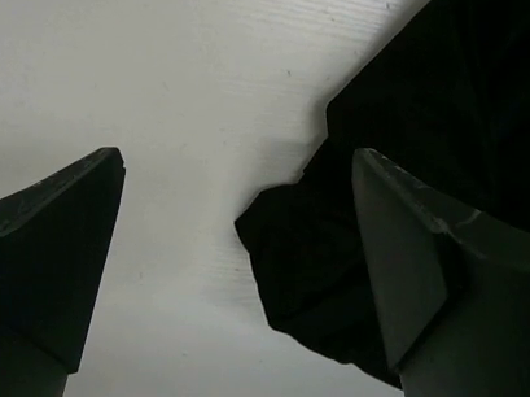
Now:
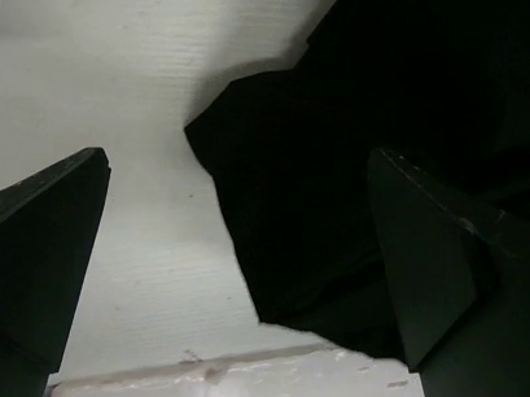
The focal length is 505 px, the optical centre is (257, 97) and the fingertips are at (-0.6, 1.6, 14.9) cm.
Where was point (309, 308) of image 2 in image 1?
[296, 312]
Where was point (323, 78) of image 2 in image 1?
[309, 188]
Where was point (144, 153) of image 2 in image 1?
[209, 237]
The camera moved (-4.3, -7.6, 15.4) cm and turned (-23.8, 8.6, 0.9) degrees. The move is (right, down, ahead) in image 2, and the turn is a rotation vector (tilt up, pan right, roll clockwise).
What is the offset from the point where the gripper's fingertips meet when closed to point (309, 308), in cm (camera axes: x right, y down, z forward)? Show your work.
Same point in image 1: (296, 312)
Lens distortion: small
With the camera's turn undone = (296, 312) rotated by (23.8, -8.6, -0.9) degrees = (220, 90)
Parallax in y = 90 - 308 = -218 px
Pixels from centre = 90 - 97 = -7 px
Depth = (focal length * move down - pixels from centre * move ahead) / parallax = (505 * (-7.6) - (-7) * 15.4) / (-218) = (-3838 - (-107.8)) / (-218) = -3730.2 / (-218) = 17.1 cm
Right of the camera = (x - centre x) * depth / focal length = (309 - 257) * 17.1 / 505 = 1.8 cm
Down from the camera = (y - centre y) * depth / focal length = (308 - 97) * 17.1 / 505 = 7.1 cm
From the fingertips = (right, down, depth) - fingertips = (1.8, 7.1, 17.1) - (-0.6, 1.6, 14.9) = (2.4, 5.5, 2.2) cm
Between the fingers? no
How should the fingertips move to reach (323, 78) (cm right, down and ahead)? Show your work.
Same point in image 1: (309, 188)
Lens distortion: small
With the camera's turn undone = (309, 188) rotated by (23.8, -8.6, -0.9) degrees = (232, -26)
Parallax in y = -26 - 78 = -104 px
Pixels from centre = -26 - 97 = -123 px
Depth = (focal length * move down - pixels from centre * move ahead) / parallax = (505 * (-7.6) - (-123) * 15.4) / (-104) = (-3838 - (-1894.2)) / (-104) = -1943.8 / (-104) = 18.7 cm
Right of the camera = (x - centre x) * depth / focal length = (323 - 257) * 18.7 / 505 = 2.4 cm
Down from the camera = (y - centre y) * depth / focal length = (78 - 97) * 18.7 / 505 = -0.7 cm
From the fingertips = (right, down, depth) - fingertips = (2.4, -0.7, 18.7) - (-0.6, 1.6, 14.9) = (3.0, -2.3, 3.8) cm
Between the fingers? no
